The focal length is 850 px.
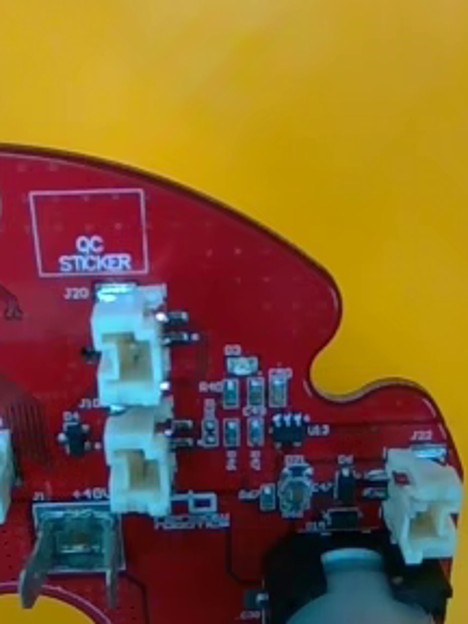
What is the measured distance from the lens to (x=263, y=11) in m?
0.137

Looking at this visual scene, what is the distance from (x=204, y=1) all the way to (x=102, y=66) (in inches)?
0.73

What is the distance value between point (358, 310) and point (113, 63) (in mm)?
56

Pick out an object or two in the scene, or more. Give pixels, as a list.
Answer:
- round red circuit board [61,456]

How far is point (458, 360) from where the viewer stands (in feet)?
0.486

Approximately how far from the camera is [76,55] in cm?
13.9

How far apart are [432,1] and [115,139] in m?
0.053

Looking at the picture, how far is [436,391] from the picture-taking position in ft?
0.490

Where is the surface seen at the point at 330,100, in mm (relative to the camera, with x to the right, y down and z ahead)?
(15, -33, 139)

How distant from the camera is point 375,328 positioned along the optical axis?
0.147 meters

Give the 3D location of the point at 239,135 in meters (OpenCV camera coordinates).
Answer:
(0.001, -0.028, 0.141)

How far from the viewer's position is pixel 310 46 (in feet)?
0.451

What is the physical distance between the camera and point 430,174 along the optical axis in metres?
0.141

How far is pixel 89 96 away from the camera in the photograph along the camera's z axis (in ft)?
0.460
